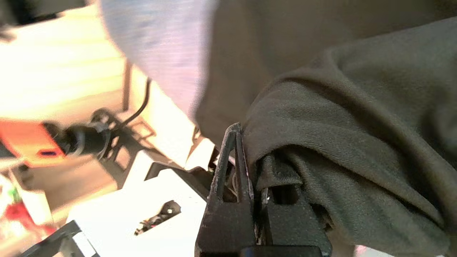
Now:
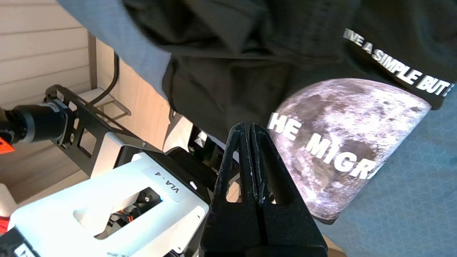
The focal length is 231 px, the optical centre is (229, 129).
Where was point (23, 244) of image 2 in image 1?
[80, 232]
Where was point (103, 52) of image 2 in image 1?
[137, 79]
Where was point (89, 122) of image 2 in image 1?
[127, 140]
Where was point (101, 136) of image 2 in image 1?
[135, 153]
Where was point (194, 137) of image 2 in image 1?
[213, 159]
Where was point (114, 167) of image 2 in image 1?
[144, 179]
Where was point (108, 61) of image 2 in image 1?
[140, 87]
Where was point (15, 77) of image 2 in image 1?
[63, 99]
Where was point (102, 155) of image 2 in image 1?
[133, 170]
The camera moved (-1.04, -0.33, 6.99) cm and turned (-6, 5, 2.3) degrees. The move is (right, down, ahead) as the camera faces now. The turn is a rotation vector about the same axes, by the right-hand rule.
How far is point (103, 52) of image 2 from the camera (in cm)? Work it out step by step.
In image 1: (137, 79)
Lens distortion: small
Without the rotation = (137, 79) rotated by (6, -5, -2.3) degrees = (107, 55)
Disparity in x = 107 - 103 = 4 px, too small to triangulate
Depth ≈ 143.2 cm
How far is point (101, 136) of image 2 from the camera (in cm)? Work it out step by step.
In image 1: (135, 153)
Lens distortion: small
Without the rotation = (135, 153) rotated by (6, -5, -2.3) degrees = (112, 133)
Disparity in x = 112 - 101 = 11 px
Pixels from centre = 112 - 229 = -117 px
Depth = (focal length × move right - pixels from centre × move ahead) / disparity = (231 × (-1.04) - (-117) × 6.99) / 11 = (-240.24 - (-817.83)) / 11 = 577.59 / 11 = 52.5 cm
